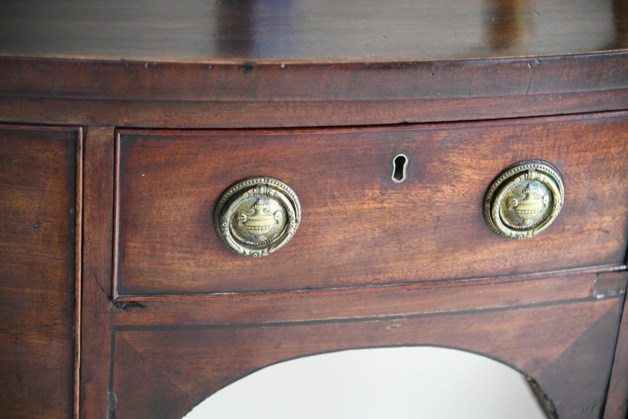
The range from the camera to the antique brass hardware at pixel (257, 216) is 0.74m.
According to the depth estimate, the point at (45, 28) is 0.74m from the camera.
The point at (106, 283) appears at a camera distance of 0.75m.
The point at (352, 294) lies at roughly 0.79m from the camera.
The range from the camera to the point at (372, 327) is 0.81m.
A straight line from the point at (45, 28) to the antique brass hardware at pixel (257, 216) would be 0.19m long.
